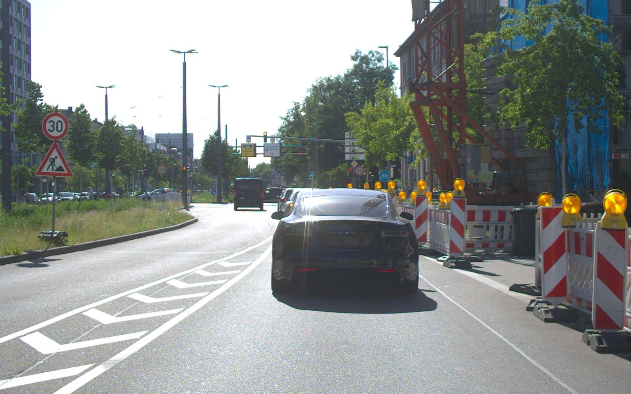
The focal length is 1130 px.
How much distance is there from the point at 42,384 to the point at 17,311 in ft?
15.8

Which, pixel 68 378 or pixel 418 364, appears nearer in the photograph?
pixel 68 378

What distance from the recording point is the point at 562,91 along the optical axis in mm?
26104

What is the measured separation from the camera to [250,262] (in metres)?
21.6

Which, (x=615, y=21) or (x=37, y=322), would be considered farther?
(x=615, y=21)

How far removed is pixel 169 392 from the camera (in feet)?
26.8

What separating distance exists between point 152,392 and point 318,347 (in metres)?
2.59

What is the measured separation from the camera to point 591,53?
26.5 meters

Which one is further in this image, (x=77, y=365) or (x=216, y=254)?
(x=216, y=254)

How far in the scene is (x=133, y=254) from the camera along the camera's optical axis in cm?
2367

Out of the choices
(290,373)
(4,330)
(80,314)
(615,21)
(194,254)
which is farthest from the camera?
(615,21)

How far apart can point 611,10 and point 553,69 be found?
5150mm

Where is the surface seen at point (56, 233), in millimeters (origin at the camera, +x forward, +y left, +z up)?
(26797, 6117, -958)

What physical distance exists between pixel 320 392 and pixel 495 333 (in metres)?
3.88

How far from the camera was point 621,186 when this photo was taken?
98.9 feet

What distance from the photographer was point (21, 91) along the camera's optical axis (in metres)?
41.2

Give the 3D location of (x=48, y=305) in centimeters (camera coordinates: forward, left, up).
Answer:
(1374, 324, -137)

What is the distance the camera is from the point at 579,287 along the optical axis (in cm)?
1258

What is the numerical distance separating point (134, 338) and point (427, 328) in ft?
10.3

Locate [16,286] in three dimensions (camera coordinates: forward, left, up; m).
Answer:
(16.09, 4.24, -1.33)

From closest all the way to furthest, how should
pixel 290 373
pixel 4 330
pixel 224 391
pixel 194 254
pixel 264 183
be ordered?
pixel 224 391
pixel 290 373
pixel 4 330
pixel 194 254
pixel 264 183

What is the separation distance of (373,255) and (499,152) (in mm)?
17185

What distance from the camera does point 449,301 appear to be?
14899 millimetres
